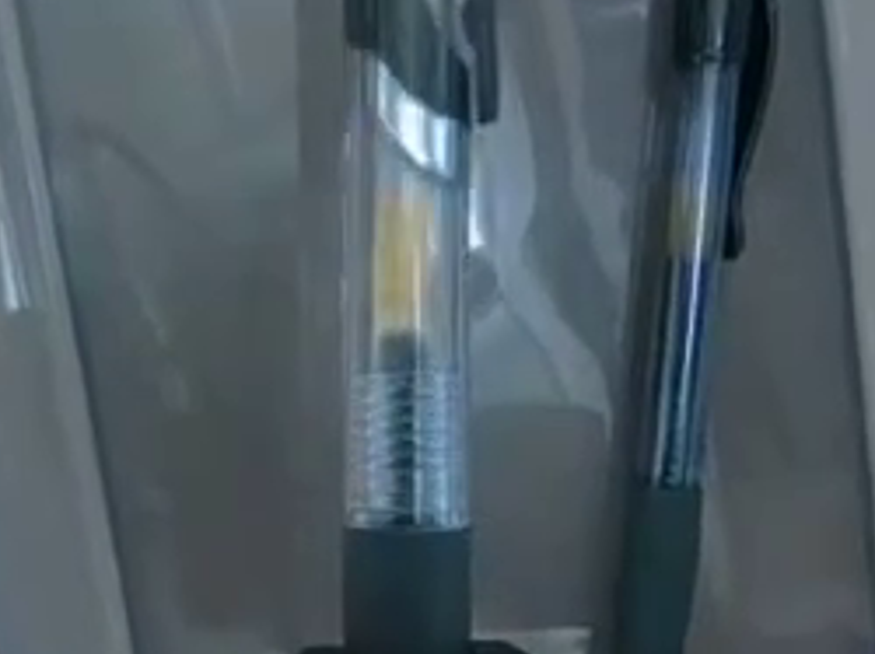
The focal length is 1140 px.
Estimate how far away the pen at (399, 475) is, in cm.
10.2
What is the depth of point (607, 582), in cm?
18.1
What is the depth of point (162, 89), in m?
0.17
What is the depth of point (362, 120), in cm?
9.6
